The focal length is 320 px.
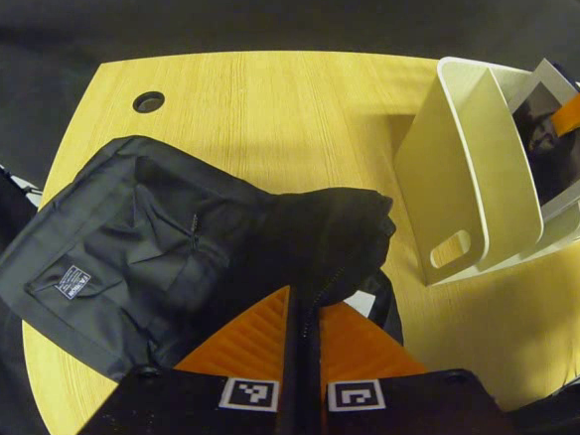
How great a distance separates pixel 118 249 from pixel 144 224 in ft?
0.15

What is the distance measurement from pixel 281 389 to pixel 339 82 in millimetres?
533

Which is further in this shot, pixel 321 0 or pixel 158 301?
pixel 321 0

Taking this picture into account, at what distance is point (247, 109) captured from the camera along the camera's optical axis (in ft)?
1.51

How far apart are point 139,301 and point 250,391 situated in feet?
0.89

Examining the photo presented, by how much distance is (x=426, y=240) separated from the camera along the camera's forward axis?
1.186 feet

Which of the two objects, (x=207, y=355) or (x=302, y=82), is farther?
(x=302, y=82)

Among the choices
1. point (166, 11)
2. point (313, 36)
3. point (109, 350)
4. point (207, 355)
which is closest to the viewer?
point (207, 355)

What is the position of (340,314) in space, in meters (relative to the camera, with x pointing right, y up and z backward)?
(0.020, -0.046, -0.126)

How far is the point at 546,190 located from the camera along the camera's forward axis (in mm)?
269

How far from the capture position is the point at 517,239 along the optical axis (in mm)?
280

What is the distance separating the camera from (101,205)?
331 mm

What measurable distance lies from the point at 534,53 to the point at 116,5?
0.82 meters

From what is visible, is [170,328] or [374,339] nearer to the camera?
[374,339]

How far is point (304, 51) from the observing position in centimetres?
51.4

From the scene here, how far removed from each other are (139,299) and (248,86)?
400 mm

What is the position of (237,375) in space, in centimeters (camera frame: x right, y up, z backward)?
(-1.6, -5.5, -8.5)

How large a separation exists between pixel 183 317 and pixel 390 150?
0.38 meters

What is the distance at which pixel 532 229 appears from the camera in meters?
0.26

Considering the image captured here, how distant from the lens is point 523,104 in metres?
0.28

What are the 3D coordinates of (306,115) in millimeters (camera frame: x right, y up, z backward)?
(25, 176, -463)

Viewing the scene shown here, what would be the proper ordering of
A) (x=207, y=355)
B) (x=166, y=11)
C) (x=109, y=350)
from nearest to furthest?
(x=207, y=355), (x=109, y=350), (x=166, y=11)

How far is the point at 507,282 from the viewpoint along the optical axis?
372 mm
